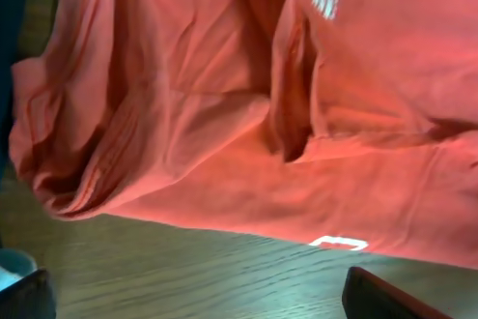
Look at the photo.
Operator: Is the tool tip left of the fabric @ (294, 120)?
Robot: Yes.
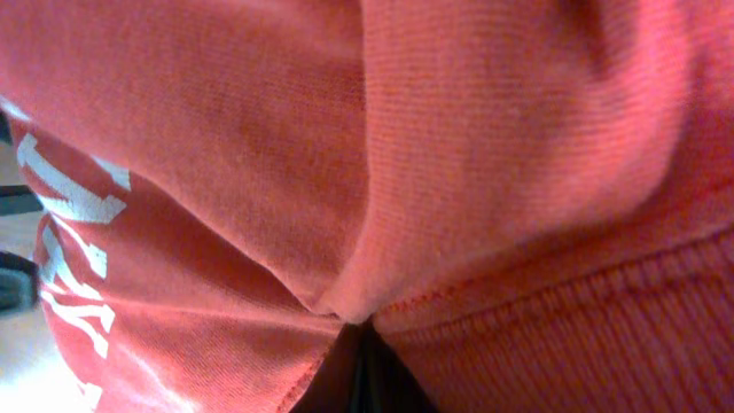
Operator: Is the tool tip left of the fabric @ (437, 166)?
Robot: Yes.
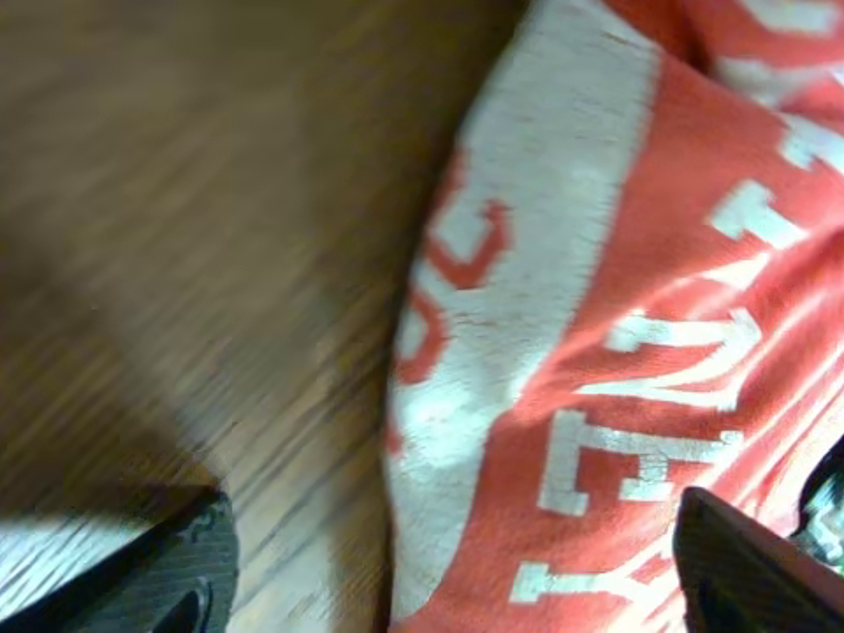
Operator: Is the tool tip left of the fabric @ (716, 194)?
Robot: Yes.
